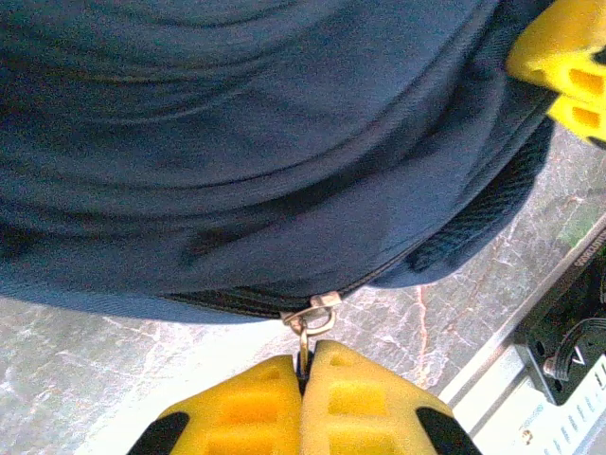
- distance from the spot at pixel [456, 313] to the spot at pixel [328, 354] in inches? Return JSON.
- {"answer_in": 6.7}
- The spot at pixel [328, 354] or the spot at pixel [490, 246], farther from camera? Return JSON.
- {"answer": "spot at pixel [490, 246]"}
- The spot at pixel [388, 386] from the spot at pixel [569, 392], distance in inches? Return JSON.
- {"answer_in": 10.9}
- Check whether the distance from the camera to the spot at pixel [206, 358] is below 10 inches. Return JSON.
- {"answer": true}
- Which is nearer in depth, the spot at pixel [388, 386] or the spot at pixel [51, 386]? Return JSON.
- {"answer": "spot at pixel [388, 386]"}
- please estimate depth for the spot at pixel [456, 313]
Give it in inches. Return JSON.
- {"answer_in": 9.0}
